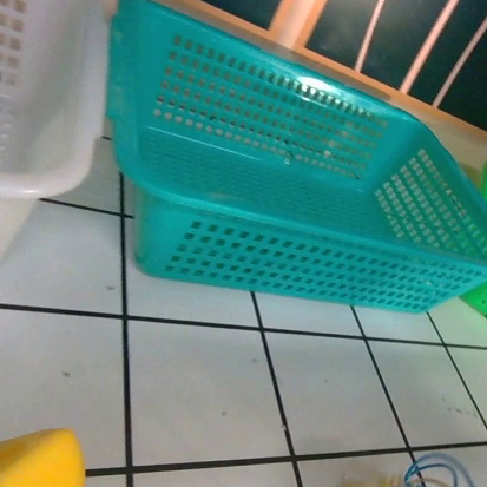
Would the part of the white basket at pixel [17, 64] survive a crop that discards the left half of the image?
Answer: no
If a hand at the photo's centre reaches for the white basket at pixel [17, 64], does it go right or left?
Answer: left
